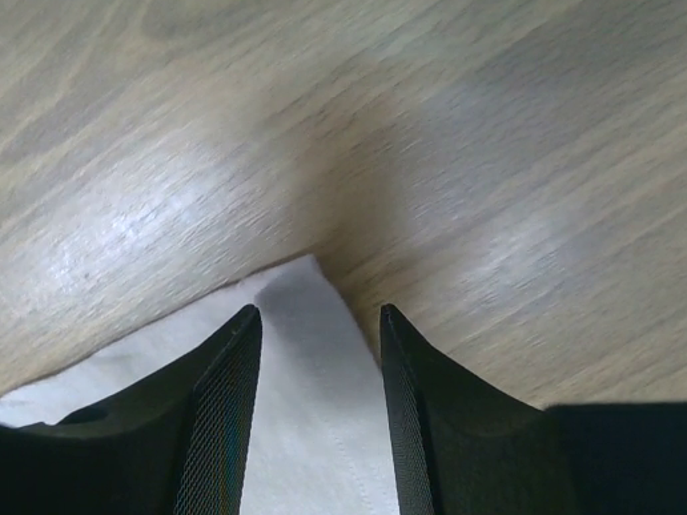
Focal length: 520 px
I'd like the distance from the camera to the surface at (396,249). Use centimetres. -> Approx. 15.5 centimetres.
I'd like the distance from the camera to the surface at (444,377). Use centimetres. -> Approx. 9.4 centimetres.
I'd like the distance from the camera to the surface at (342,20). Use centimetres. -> Approx. 13.8 centimetres.
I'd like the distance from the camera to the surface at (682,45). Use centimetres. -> Approx. 13.9 centimetres.
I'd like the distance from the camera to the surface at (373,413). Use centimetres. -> Approx. 17.0 centimetres.
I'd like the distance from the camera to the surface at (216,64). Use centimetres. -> Approx. 14.1 centimetres.
